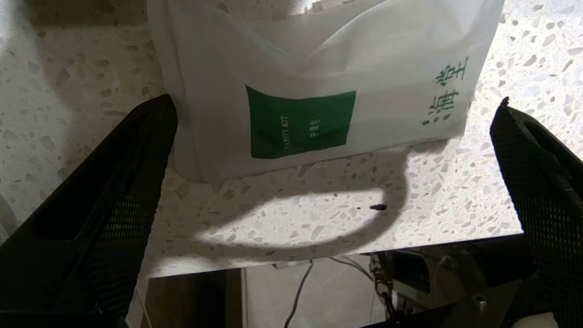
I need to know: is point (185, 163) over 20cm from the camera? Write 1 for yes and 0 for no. 0
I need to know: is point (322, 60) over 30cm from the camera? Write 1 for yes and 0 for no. 0
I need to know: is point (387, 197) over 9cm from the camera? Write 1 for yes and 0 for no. 1
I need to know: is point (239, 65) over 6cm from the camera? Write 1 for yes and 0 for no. 1
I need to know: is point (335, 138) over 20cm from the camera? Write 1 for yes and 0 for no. 0
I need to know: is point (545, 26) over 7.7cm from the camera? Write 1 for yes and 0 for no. 1
